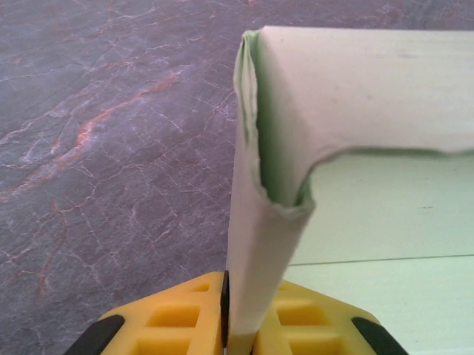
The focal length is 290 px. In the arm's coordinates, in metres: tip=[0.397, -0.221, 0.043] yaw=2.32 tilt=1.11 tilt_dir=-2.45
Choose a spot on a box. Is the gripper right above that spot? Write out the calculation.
Box: at (355, 96)
Going straight down, the gripper lands at: (237, 285)
Error right in the image ~ 0.016 m
Error up in the image ~ 0.014 m
Image right, in the arm's axes = (cos(yaw), sin(yaw)) = (cos(2.32), sin(2.32)) = (-0.681, 0.732)
Image up, in the arm's axes = (-sin(yaw), cos(yaw)) = (-0.732, -0.681)
Move = error right * image right + error up * image up = 0.016 * (-0.681, 0.732) + 0.014 * (-0.732, -0.681) = (-0.021, 0.002) m
New position = tip + move = (0.397, -0.221) + (-0.021, 0.002) = (0.376, -0.219) m
Length of the move = sqrt((-0.021)**2 + 0.002**2) = 0.021 m
Lined up (within 0.02 m)? 0.021 >= 0.02, so no
